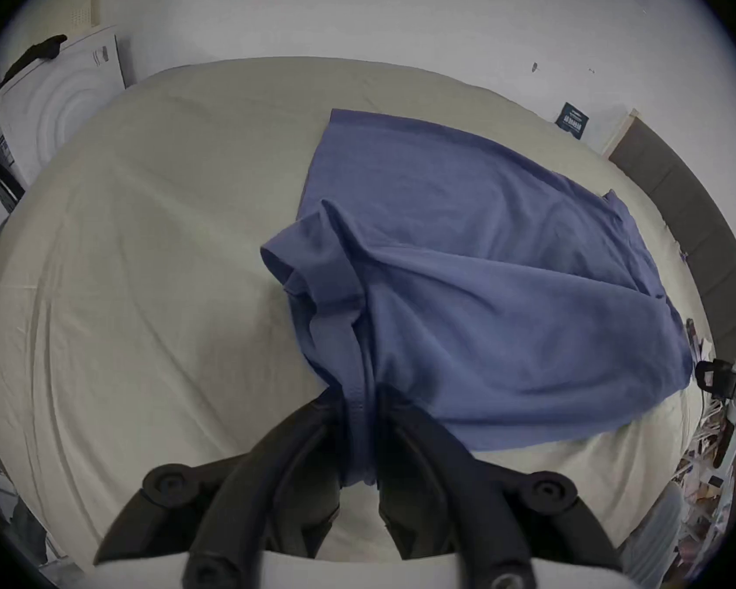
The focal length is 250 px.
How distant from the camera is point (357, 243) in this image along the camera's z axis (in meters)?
0.15

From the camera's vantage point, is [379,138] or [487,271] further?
[379,138]

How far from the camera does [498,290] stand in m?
0.15

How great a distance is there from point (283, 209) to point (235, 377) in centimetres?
12.3

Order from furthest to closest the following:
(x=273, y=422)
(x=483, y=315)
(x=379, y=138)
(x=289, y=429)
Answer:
1. (x=379, y=138)
2. (x=483, y=315)
3. (x=273, y=422)
4. (x=289, y=429)

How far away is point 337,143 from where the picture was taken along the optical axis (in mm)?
222

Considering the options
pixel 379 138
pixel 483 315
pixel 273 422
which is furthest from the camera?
pixel 379 138

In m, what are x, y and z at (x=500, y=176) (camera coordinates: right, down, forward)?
(0.150, -0.132, 0.233)

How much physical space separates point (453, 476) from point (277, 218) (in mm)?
180

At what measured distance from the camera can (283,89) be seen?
12.12 inches

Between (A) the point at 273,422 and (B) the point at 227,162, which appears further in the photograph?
(B) the point at 227,162

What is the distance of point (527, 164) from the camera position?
0.25m

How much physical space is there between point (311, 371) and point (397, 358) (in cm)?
4.7

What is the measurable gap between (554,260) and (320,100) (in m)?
0.37

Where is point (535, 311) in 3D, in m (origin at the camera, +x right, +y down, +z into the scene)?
(0.125, 0.014, 0.159)

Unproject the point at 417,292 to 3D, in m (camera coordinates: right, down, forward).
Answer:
(0.031, -0.001, 0.149)

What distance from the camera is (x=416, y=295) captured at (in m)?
0.15

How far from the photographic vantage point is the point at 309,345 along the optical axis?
0.422 feet

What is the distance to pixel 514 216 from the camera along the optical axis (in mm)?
208

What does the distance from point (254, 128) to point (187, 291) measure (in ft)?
0.71

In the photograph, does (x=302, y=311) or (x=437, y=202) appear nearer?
(x=302, y=311)

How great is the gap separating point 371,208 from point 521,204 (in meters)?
0.16

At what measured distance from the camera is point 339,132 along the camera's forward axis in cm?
23.2
